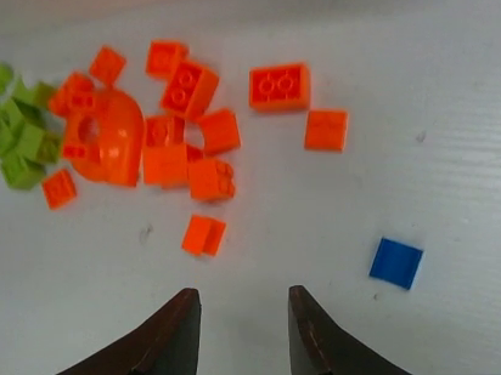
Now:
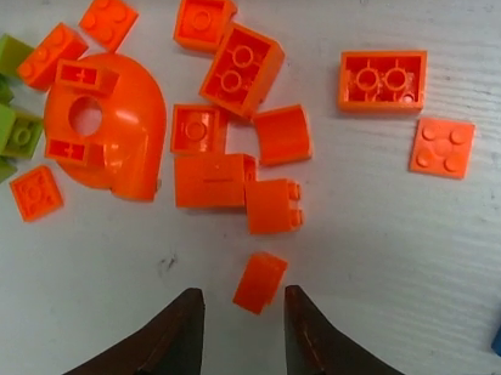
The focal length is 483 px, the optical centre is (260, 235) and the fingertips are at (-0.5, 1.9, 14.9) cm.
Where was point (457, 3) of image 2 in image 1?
[330, 31]
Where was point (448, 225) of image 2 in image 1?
[335, 185]
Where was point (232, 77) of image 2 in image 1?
[179, 93]
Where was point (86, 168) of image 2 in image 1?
[88, 165]
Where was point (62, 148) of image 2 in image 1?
[71, 151]
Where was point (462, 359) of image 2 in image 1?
[350, 286]
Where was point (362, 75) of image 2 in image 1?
[263, 84]
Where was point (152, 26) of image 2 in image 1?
[135, 67]
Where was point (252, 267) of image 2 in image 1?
[194, 225]
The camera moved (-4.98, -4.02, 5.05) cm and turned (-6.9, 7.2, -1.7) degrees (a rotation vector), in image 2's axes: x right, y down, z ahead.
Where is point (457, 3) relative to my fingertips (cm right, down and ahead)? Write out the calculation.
Match in image 1: (330, 31)
Lens distortion: small
Corrected for the turn = (330, 31) rotated by (6.9, -7.2, 1.7) degrees = (278, -37)
Parallax in x = 278 - 457 = -179 px
Pixels from centre = 278 - 260 = 18 px
Depth = (focal length × move right - pixels from centre × move ahead) / parallax = (483 × (-4.98) - 18 × 5.05) / (-179) = (-2405.34 - 90.9) / (-179) = -2496.24 / (-179) = 13.9 cm
Right of the camera = (x - centre x) × depth / focal length = (457 - 260) × 13.9 / 483 = 5.7 cm
Down from the camera = (y - centre y) × depth / focal length = (3 - 235) × 13.9 / 483 = -6.7 cm
From the fingertips = (right, down, depth) - fingertips = (5.7, -6.7, 13.9) - (-0.5, 1.9, 14.9) = (6.2, -8.6, -1.0) cm
Between the fingers? no
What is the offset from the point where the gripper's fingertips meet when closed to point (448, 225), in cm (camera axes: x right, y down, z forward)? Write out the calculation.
Match in image 1: (335, 185)
Lens distortion: small
Corrected for the turn = (335, 185) rotated by (6.9, -7.2, 1.7) degrees = (277, 127)
Parallax in x = 277 - 448 = -171 px
Pixels from centre = 277 - 260 = 17 px
Depth = (focal length × move right - pixels from centre × move ahead) / parallax = (483 × (-4.98) - 17 × 5.05) / (-171) = (-2405.34 - 85.85) / (-171) = -2491.19 / (-171) = 14.6 cm
Right of the camera = (x - centre x) × depth / focal length = (448 - 260) × 14.6 / 483 = 5.7 cm
Down from the camera = (y - centre y) × depth / focal length = (225 - 235) × 14.6 / 483 = -0.3 cm
From the fingertips = (right, down, depth) - fingertips = (5.7, -0.3, 14.6) - (-0.5, 1.9, 14.9) = (6.2, -2.2, -0.3) cm
Between the fingers? no
